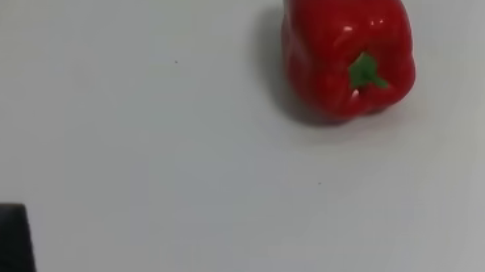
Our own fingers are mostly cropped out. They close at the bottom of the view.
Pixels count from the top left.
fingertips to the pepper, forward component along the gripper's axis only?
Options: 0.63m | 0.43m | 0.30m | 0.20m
0.30m
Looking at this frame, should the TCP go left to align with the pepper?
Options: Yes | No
No
